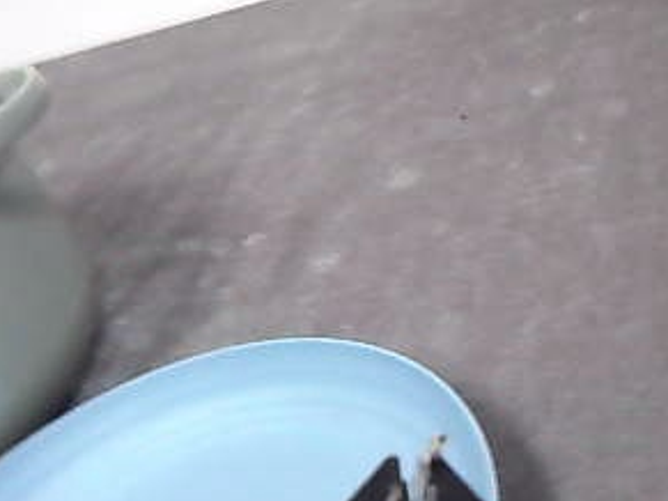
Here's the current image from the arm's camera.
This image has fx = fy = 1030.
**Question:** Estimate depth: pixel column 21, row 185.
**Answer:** 38.8 cm

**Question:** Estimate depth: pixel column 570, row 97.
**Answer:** 48.3 cm

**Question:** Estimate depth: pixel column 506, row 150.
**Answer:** 46.4 cm

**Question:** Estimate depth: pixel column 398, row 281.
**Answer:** 40.7 cm

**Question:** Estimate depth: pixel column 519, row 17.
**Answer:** 58.9 cm

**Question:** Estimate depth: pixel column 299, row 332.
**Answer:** 40.4 cm

